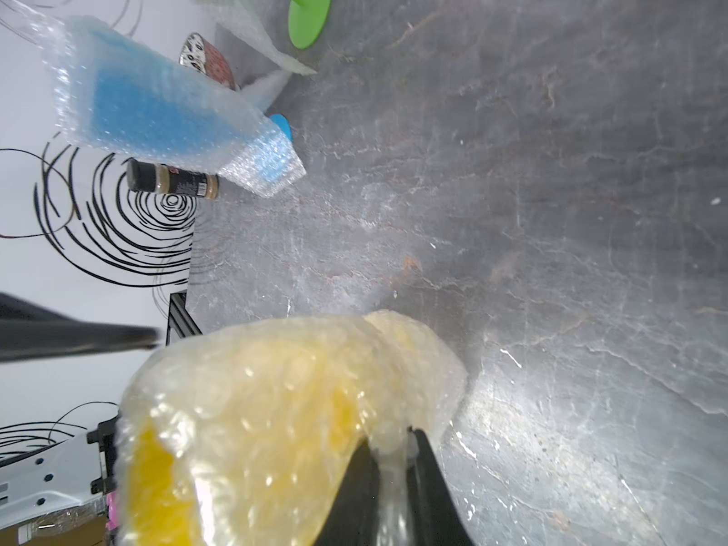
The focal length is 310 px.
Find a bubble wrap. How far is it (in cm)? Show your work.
Position in the image: (137, 107)
Endpoints: (135, 156), (182, 66)
Apparent size = √((182 - 135)² + (156 - 66)²) = 102 px
True size ≈ 8.4 cm
Depth = focal length · true size / apparent size = 310 · 8.4 / 102 = 25.5 cm
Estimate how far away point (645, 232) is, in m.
0.155
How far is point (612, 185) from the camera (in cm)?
16.3
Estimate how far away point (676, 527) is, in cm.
15.0
